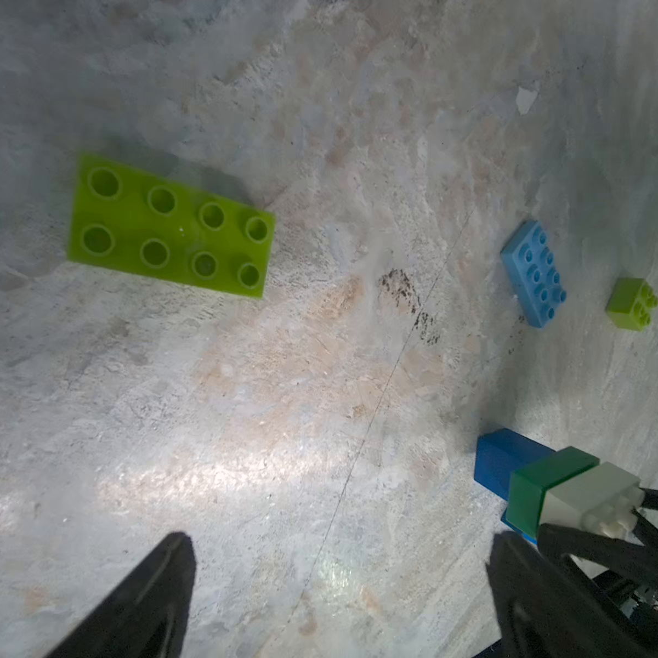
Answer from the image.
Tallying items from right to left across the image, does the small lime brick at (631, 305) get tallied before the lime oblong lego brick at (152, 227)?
yes
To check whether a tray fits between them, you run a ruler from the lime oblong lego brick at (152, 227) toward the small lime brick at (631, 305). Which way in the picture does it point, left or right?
right
